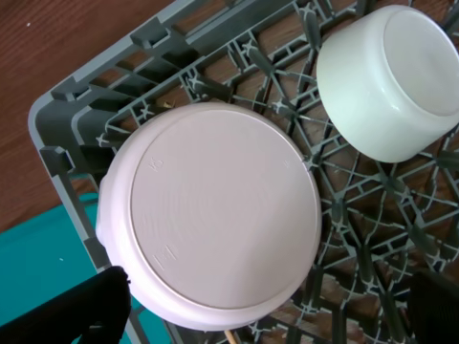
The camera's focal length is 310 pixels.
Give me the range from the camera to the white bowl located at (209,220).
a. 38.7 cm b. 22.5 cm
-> b
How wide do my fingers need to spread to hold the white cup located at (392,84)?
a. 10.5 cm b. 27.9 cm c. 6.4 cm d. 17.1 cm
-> a
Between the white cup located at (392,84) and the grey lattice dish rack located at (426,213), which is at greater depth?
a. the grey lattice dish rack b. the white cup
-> a
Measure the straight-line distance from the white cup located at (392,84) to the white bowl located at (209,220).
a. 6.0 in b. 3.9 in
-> a
